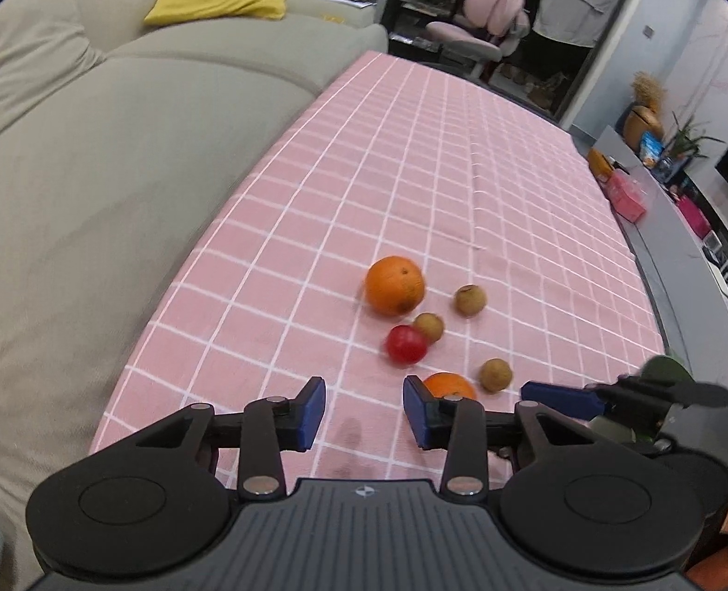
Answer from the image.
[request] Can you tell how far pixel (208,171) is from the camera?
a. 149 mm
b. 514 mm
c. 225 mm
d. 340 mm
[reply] d.
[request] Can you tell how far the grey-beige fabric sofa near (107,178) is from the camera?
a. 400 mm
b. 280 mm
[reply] b.
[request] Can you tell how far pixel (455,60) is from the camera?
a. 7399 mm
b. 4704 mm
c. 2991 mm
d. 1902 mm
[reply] d.
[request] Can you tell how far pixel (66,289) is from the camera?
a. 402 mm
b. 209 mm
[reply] b.
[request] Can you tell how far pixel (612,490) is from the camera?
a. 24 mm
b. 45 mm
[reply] b.
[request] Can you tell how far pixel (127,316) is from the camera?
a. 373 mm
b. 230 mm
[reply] b.
